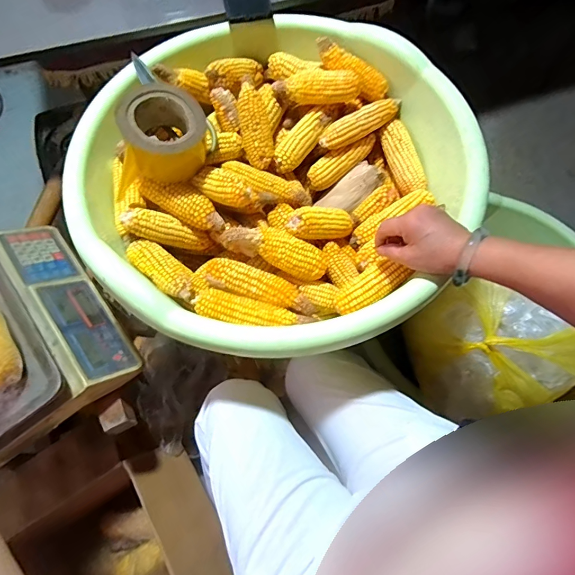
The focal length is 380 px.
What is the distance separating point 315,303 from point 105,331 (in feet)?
1.124

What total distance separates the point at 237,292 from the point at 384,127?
381mm

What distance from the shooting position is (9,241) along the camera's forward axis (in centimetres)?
63.0

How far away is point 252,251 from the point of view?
56.2 cm

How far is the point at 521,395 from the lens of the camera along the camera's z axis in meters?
0.645

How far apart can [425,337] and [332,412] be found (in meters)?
0.273

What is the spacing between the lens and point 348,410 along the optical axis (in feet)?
1.695

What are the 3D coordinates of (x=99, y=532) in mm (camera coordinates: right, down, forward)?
(-406, 530, 825)

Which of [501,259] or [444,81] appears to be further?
[444,81]

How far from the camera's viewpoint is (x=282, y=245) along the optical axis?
1.737ft

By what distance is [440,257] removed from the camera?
42.1 cm

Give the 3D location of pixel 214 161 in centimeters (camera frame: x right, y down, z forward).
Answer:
(-11.4, -19.6, 59.5)

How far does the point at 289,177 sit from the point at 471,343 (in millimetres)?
408

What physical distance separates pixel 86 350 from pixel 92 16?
1107 millimetres

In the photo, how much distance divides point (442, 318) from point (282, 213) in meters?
0.349

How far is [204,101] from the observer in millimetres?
657

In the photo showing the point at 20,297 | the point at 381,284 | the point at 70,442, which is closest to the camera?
the point at 381,284

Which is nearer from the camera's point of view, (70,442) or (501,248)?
(501,248)

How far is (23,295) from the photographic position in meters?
0.579

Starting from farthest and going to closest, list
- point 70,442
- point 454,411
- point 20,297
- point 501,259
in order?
point 70,442, point 454,411, point 20,297, point 501,259

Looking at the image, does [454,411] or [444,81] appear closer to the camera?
[444,81]

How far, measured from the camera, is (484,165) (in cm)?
51.6

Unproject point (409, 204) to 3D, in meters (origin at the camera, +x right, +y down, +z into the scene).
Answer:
(0.184, -0.125, 0.579)
